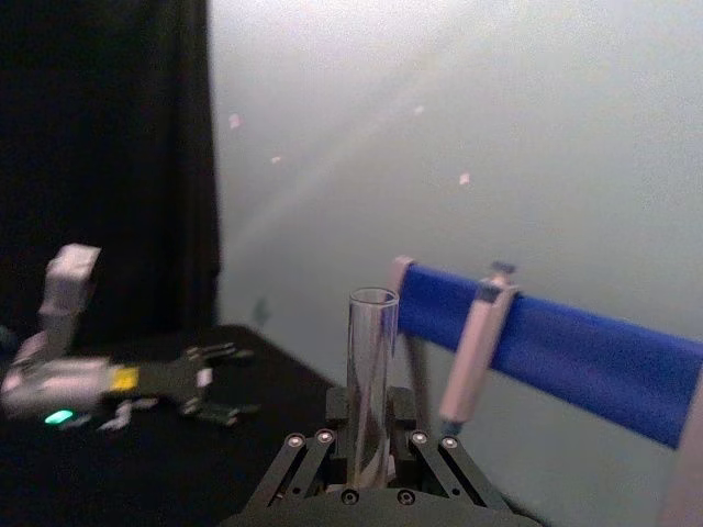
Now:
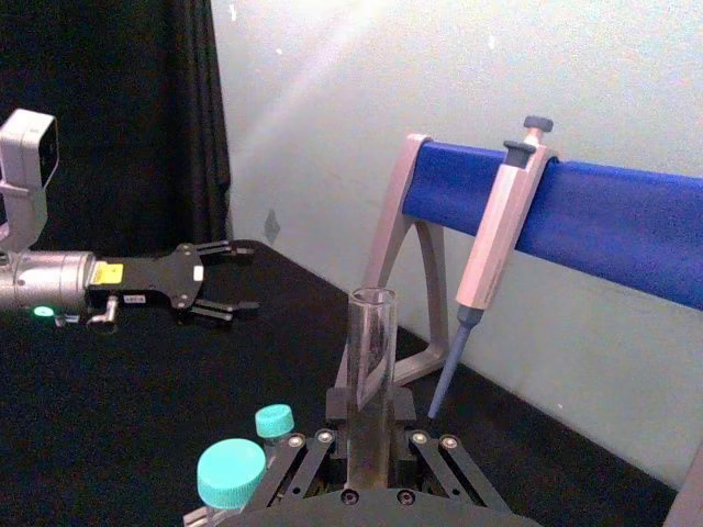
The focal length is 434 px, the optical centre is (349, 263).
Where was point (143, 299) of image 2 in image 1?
[152, 403]
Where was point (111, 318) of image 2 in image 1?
[124, 424]
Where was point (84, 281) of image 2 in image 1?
[100, 387]
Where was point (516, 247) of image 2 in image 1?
[490, 368]
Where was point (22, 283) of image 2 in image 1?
[44, 390]
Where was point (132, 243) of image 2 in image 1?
[123, 327]
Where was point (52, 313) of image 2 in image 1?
[65, 419]
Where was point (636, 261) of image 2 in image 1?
[588, 388]
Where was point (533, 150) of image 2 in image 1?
[501, 290]
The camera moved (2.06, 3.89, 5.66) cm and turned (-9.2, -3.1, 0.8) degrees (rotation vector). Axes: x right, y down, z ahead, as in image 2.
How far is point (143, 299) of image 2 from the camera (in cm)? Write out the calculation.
Same point in image 1: (152, 403)
Lens distortion: small
Corrected for the turn = (152, 403) rotated by (9.2, 3.1, -0.8) degrees = (188, 329)
Parallax in x = 188 - 143 = 45 px
Pixels from centre = 188 - 349 = -161 px
Depth = (focal length × move right - pixels from centre × move ahead) / parallax = (434 × 2.06 - (-161) × 5.66) / 45 = (894.04 - (-911.26)) / 45 = 1805.3 / 45 = 40.1 cm
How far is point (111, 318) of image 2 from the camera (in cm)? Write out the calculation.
Same point in image 1: (124, 424)
Lens distortion: small
Corrected for the turn = (124, 424) rotated by (9.2, 3.1, -0.8) degrees = (164, 348)
Parallax in x = 164 - 111 = 53 px
Pixels from centre = 164 - 349 = -185 px
Depth = (focal length × move right - pixels from centre × move ahead) / parallax = (434 × 2.06 - (-185) × 5.66) / 53 = (894.04 - (-1047.1)) / 53 = 1941.14 / 53 = 36.6 cm
